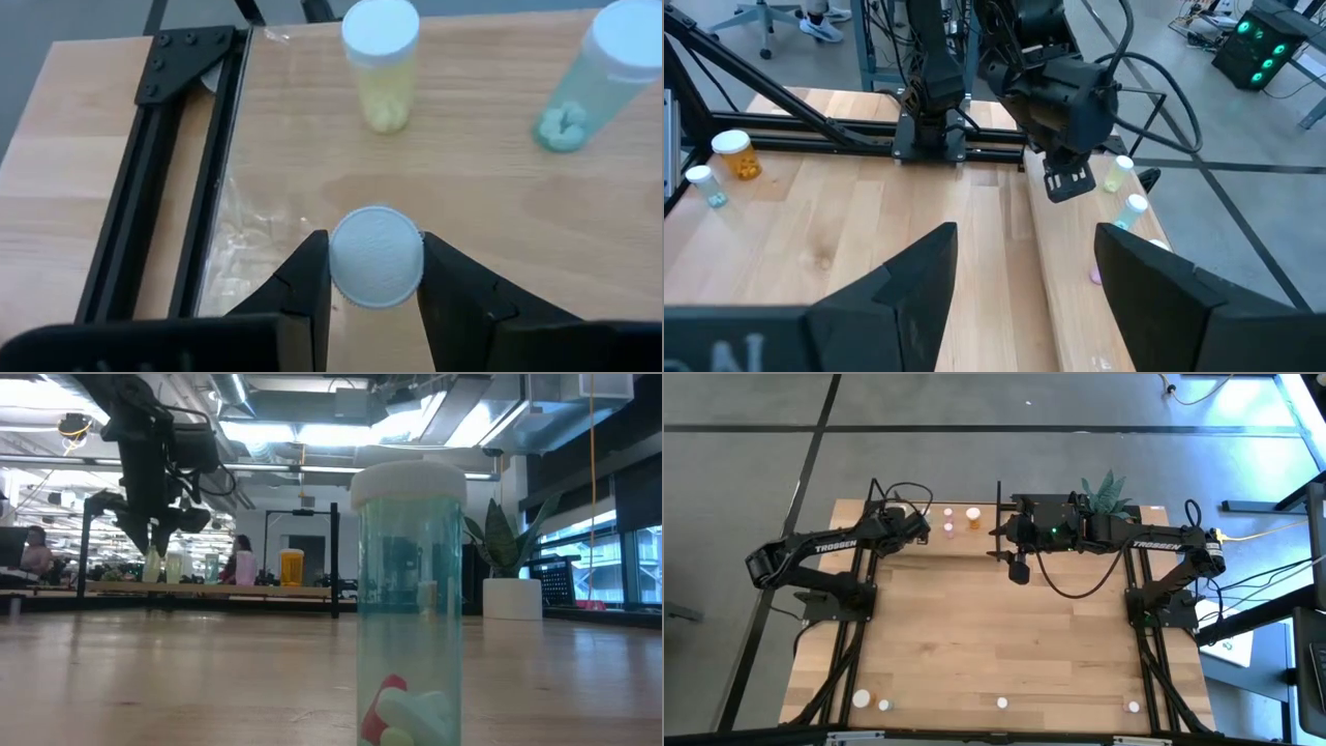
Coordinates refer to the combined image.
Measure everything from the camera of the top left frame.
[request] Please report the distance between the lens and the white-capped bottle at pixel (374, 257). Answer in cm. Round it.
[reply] 10 cm
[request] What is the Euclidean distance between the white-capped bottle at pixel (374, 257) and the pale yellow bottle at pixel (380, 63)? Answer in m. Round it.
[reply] 0.07 m
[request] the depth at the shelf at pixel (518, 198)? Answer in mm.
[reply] 155 mm
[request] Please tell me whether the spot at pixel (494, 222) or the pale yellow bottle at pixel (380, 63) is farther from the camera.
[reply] the spot at pixel (494, 222)
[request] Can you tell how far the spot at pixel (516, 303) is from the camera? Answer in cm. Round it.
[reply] 6 cm
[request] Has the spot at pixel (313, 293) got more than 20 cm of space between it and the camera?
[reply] no
